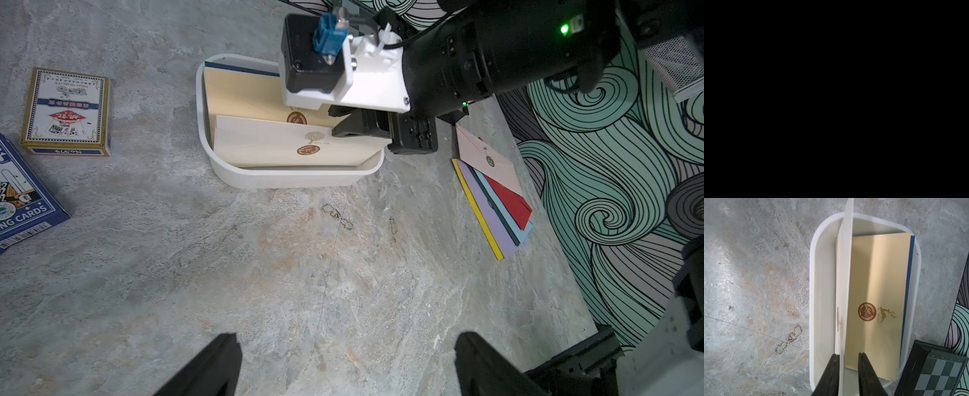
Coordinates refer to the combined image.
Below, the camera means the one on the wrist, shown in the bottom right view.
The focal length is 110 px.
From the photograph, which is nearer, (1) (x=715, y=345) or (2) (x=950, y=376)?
(1) (x=715, y=345)

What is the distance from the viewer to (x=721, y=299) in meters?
0.172

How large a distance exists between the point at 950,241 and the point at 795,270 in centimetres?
35.8

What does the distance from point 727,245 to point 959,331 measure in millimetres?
552

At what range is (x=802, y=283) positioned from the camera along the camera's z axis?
0.191 meters

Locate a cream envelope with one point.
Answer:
[844,266]

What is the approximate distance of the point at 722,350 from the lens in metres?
0.187

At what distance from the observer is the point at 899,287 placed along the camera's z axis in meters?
0.134

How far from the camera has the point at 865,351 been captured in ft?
0.518

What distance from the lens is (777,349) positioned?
205 millimetres

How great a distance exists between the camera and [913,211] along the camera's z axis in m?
0.207

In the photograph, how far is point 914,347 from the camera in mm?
271

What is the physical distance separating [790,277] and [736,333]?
4.51 inches

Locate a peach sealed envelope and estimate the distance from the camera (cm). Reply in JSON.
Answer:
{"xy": [878, 275], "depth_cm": 13.9}

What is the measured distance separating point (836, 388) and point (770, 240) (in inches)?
7.43

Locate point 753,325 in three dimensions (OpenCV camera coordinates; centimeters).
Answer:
(-13.0, 4.3, 18.9)

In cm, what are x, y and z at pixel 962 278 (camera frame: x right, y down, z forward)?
(35.6, -4.8, 28.1)

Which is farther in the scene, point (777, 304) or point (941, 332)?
point (941, 332)

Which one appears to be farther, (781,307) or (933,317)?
(933,317)
